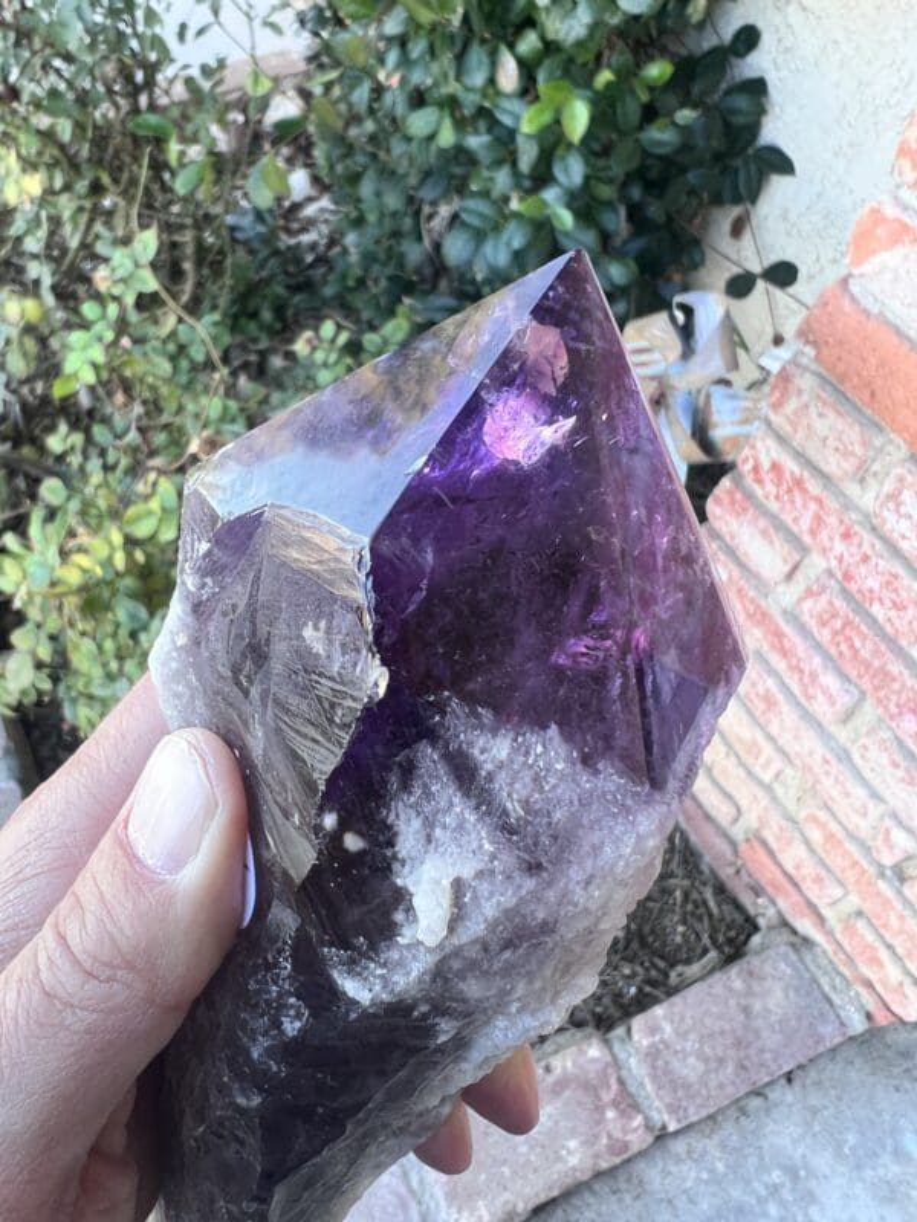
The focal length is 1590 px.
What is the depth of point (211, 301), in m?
1.86
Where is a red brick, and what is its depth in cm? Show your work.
Pixel: (732, 1034)
Opposite edges: (647, 1080), (819, 989)
Size in the image = √((819 - 647)² + (1080 - 989)²) = 195 px
Actual size ≈ 18.0 cm
Depth = focal length × actual size / size in the image = 1590 × 18.0 / 195 = 146.8 cm
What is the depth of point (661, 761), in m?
0.89
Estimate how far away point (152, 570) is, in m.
1.53
